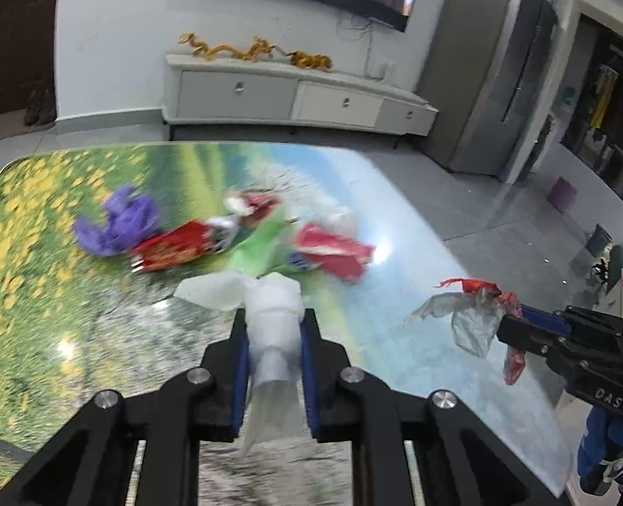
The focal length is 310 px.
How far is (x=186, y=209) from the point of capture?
292 mm

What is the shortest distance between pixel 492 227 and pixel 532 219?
85.6cm

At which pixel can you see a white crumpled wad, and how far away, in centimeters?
(273, 315), 10.4 centimeters

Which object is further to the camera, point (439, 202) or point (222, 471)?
point (439, 202)

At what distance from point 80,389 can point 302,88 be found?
1553mm

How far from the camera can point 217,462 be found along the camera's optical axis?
0.14m

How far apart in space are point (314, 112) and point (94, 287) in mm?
1565

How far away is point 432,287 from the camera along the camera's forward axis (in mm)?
314

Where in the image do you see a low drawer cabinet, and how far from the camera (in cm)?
(294, 97), 140.3 cm

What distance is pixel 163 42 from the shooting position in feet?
3.62

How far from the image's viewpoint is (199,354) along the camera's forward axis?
0.19m

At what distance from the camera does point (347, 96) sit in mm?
1546

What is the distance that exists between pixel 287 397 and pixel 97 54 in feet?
5.46

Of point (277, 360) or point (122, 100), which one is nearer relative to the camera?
point (277, 360)

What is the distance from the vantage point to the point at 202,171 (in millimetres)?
349

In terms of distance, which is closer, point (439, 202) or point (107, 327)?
point (107, 327)

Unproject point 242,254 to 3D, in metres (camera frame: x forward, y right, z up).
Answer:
(0.240, -0.055, -0.001)

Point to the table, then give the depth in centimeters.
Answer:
(31, 300), 16.4 centimeters

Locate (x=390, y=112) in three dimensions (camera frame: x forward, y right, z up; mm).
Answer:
(1767, 528, 890)

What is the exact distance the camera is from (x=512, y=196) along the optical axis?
2279 millimetres
